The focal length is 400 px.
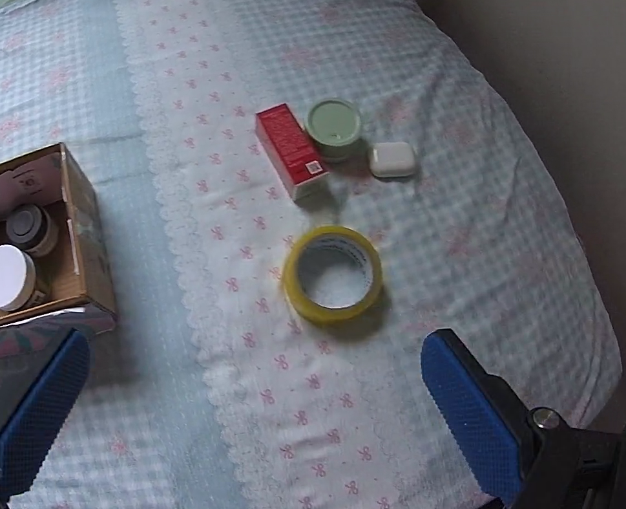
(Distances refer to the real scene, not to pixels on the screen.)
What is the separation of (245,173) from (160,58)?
0.226m

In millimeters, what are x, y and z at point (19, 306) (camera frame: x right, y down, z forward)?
(-295, 60, 320)

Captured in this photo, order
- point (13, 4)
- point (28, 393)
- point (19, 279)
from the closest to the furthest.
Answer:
1. point (28, 393)
2. point (19, 279)
3. point (13, 4)

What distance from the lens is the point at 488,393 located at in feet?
0.278

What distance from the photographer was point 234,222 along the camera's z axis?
0.430 m

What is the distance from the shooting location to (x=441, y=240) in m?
0.448

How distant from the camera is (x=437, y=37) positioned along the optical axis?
58.1 cm

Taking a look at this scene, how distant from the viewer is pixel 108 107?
0.444 meters

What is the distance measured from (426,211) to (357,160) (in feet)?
0.342

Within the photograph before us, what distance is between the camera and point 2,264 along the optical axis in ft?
1.041

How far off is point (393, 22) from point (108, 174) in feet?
1.641

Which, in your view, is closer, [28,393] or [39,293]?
[28,393]

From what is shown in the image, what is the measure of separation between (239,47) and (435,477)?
597 millimetres

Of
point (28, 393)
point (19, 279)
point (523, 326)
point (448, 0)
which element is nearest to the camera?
point (28, 393)

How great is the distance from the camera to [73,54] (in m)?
0.464

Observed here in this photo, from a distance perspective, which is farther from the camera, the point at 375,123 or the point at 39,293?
the point at 375,123

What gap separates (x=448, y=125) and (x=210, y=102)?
1.055 feet

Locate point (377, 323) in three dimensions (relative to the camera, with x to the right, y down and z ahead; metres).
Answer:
(0.069, 0.073, 0.410)

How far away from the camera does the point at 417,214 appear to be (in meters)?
0.456

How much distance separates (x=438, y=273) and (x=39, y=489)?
1.664 feet

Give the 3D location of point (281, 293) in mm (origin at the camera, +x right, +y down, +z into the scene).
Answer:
(-32, 40, 410)

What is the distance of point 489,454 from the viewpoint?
0.253ft

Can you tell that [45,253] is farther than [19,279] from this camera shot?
Yes
